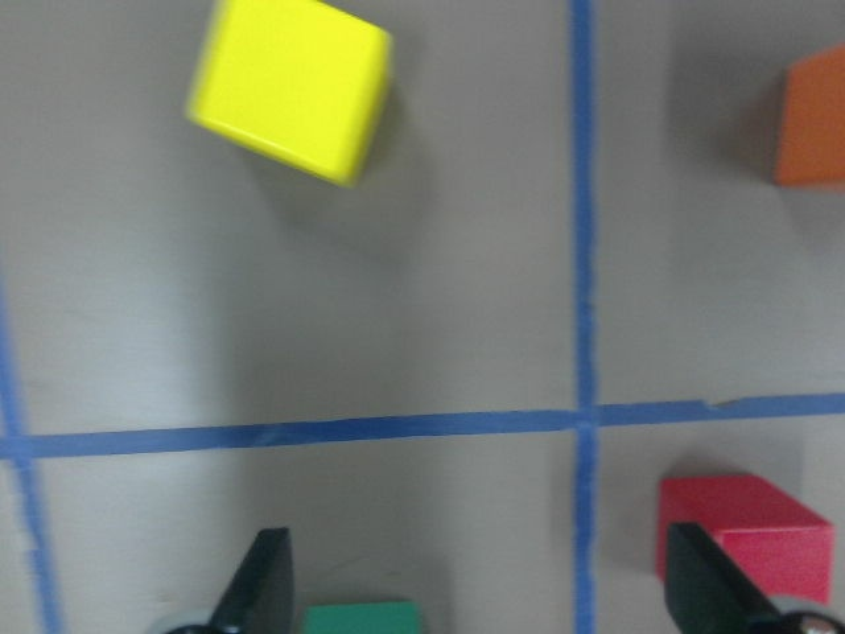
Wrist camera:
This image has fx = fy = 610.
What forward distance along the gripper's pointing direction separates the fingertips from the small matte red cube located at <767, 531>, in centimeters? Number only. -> 10.0
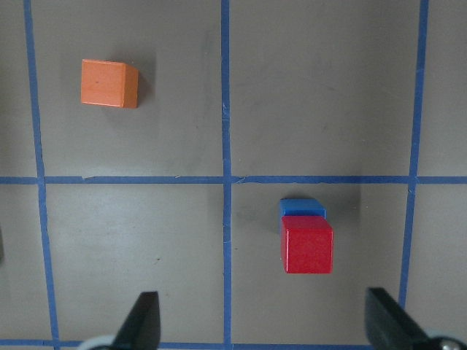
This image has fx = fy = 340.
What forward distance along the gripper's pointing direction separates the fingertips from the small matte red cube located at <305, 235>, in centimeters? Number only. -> 18.9
